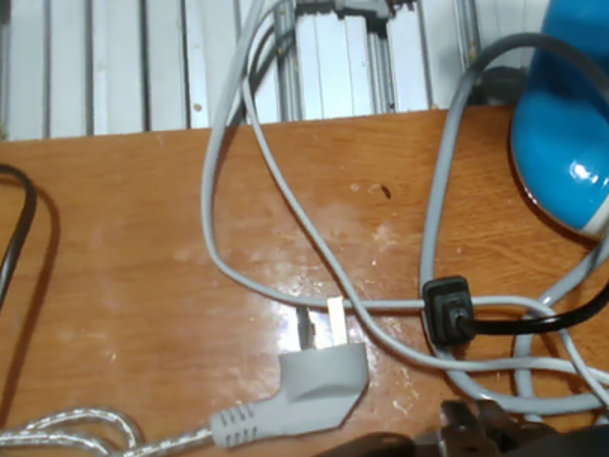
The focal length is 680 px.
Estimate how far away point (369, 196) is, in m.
0.31
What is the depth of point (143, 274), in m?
0.30
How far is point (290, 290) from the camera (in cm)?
30.5
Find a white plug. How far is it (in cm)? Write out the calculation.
Position in the image: (309, 408)
Edges: (279, 372), (333, 427)
Apparent span = √((333 - 279)² + (427 - 372)²) = 77 px
Actual span ≈ 3.0 cm
Depth = focal length × actual span / apparent span = 680 × 3.0 / 77 = 26.5 cm
